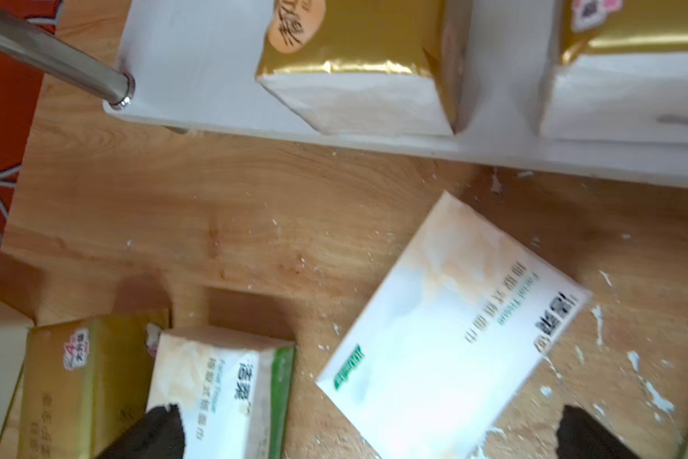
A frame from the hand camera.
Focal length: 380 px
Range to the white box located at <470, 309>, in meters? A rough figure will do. ~0.20 m.
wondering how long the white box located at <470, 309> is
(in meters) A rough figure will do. ~0.13 m.
